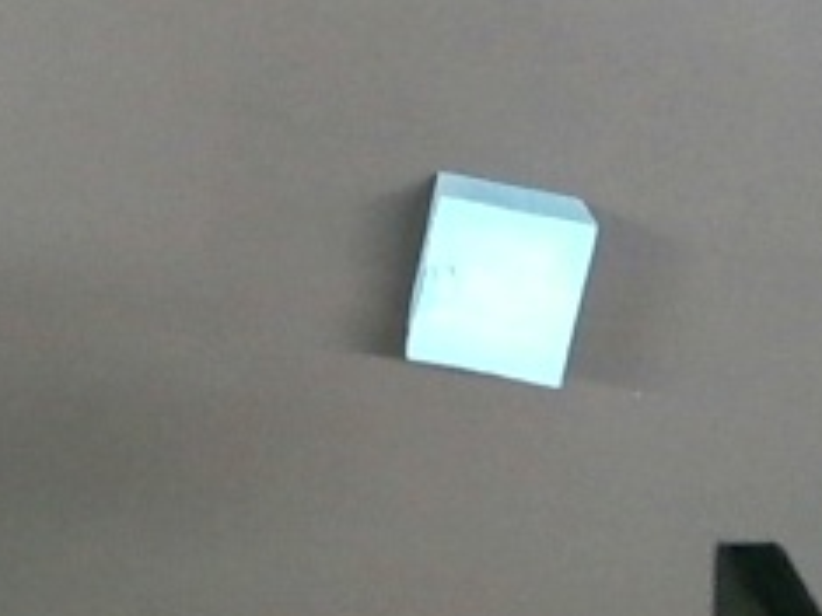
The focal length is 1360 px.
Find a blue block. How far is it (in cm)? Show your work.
Pixel: (498, 292)
Endpoints: (422, 265), (583, 297)
Size in pixels = sqrt((583 - 422)^2 + (297 - 265)^2) = 164 px
Real size ≈ 5.9 cm
Distance from the camera = focal length * real size / size in pixels = 1360 * 5.9 / 164 = 48.9 cm
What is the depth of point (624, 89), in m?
0.54
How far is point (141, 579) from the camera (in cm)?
56.5
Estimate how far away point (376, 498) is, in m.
0.56
